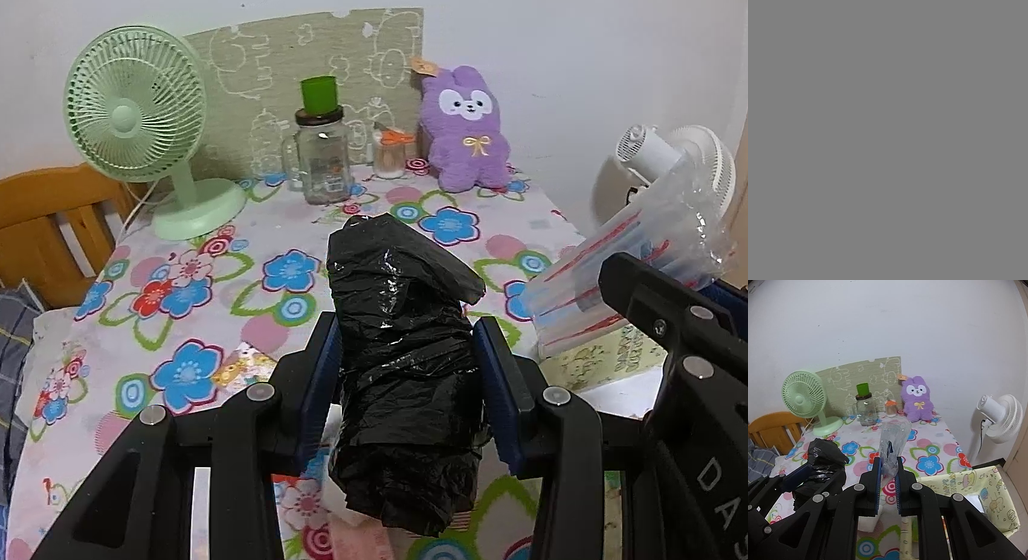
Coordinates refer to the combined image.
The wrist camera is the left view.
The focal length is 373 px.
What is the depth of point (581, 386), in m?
0.256
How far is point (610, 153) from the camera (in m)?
0.790
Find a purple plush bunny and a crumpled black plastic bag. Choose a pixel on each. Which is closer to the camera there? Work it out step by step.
Purple plush bunny: at (468, 131), depth ≈ 56.6 cm
Crumpled black plastic bag: at (402, 349), depth ≈ 10.4 cm
Compare the depths: 10.4 < 56.6
Closer to the camera: crumpled black plastic bag
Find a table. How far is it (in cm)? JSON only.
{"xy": [172, 331], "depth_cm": 34.6}
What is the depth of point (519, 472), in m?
0.063
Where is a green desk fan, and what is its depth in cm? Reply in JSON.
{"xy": [139, 107], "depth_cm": 34.2}
